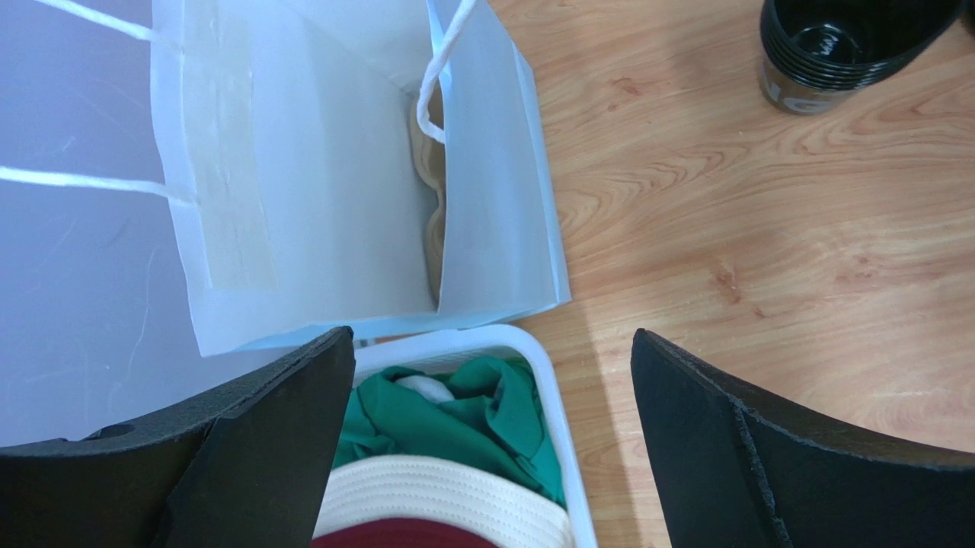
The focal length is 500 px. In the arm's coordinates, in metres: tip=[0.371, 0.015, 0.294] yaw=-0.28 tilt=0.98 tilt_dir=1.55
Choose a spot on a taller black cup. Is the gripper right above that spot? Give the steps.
Taller black cup: pixel (841, 46)
Where the gripper would land: (615, 319)
Offset right in the picture ≈ 0.158 m
Offset up in the picture ≈ 0.189 m
Picture right, in the arm's axes = (cos(yaw), sin(yaw)) = (cos(-0.28), sin(-0.28)) = (0.961, -0.276)
Picture up, in the arm's axes = (-sin(yaw), cos(yaw)) = (0.276, 0.961)
Move = offset right * picture right + offset up * picture up = 0.158 * (0.961, -0.276) + 0.189 * (0.276, 0.961) = (0.204, 0.138) m
New position = tip + move = (0.371, 0.015) + (0.204, 0.138) = (0.575, 0.153) m
Length of the move = sqrt(0.204^2 + 0.138^2) = 0.246 m
Lined up (within 0.02 m)? 0.246 >= 0.02, so no
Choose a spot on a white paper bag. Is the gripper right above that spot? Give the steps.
White paper bag: pixel (320, 171)
Where the gripper would land: (615, 319)
Offset right in the picture ≈ -0.162 m
Offset up in the picture ≈ 0.096 m
Picture right, in the arm's axes = (cos(yaw), sin(yaw)) = (cos(-0.28), sin(-0.28)) = (0.961, -0.276)
Picture up, in the arm's axes = (-sin(yaw), cos(yaw)) = (0.276, 0.961)
Move = offset right * picture right + offset up * picture up = -0.162 * (0.961, -0.276) + 0.096 * (0.276, 0.961) = (-0.129, 0.137) m
New position = tip + move = (0.371, 0.015) + (-0.129, 0.137) = (0.242, 0.152) m
Length of the move = sqrt((-0.129)^2 + 0.137^2) = 0.188 m
Lined up (within 0.02 m)? 0.188 >= 0.02, so no
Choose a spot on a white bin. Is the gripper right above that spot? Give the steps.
White bin: pixel (549, 388)
Where the gripper would land: (615, 319)
Offset right in the picture ≈ -0.028 m
Offset up in the picture ≈ -0.042 m
Picture right, in the arm's axes = (cos(yaw), sin(yaw)) = (cos(-0.28), sin(-0.28)) = (0.961, -0.276)
Picture up, in the arm's axes = (-sin(yaw), cos(yaw)) = (0.276, 0.961)
Move = offset right * picture right + offset up * picture up = -0.028 * (0.961, -0.276) + (-0.042) * (0.276, 0.961) = (-0.038, -0.033) m
New position = tip + move = (0.371, 0.015) + (-0.038, -0.033) = (0.333, -0.018) m
Length of the move = sqrt((-0.038)^2 + (-0.033)^2) = 0.050 m
Lined up (within 0.02 m)? 0.050 >= 0.02, so no
